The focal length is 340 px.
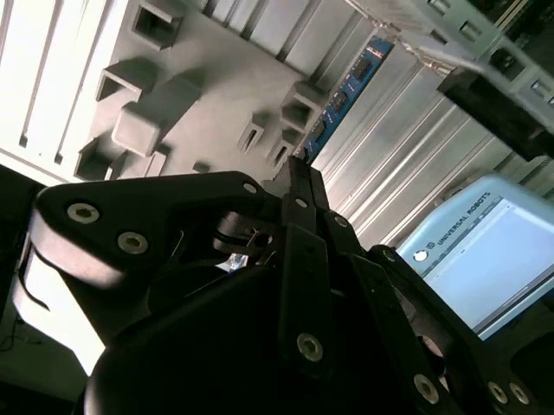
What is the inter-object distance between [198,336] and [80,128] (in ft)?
1.28

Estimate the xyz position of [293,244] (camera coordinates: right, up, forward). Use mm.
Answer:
(5, -11, 95)

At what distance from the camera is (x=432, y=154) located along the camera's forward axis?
1.268 feet

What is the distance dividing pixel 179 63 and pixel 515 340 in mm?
1946

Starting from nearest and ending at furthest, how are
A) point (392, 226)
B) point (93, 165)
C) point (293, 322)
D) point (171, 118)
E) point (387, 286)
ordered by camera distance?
1. point (293, 322)
2. point (387, 286)
3. point (171, 118)
4. point (93, 165)
5. point (392, 226)

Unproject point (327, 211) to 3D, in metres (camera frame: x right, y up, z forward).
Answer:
(0.021, -0.003, 0.137)

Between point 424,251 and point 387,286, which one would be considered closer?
point 387,286

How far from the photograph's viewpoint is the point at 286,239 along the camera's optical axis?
0.10 metres

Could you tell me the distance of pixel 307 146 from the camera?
0.17 m

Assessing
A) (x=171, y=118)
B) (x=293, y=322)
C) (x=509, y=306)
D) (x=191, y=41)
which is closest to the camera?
(x=293, y=322)

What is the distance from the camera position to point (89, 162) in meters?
0.38

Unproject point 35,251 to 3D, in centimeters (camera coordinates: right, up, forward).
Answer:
(-5.2, -1.0, 7.4)

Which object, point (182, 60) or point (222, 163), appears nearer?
point (182, 60)

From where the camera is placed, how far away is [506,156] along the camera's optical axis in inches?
15.13

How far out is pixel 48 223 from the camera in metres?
0.07

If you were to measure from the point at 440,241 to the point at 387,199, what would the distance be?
0.254 feet

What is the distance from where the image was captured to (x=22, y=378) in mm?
1831

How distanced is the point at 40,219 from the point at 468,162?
0.42 meters

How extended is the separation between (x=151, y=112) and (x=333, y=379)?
0.22 m

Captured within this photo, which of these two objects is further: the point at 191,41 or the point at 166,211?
the point at 191,41

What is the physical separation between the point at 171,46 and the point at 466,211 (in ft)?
1.15

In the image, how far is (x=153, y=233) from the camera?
79mm

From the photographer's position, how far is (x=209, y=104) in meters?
0.35
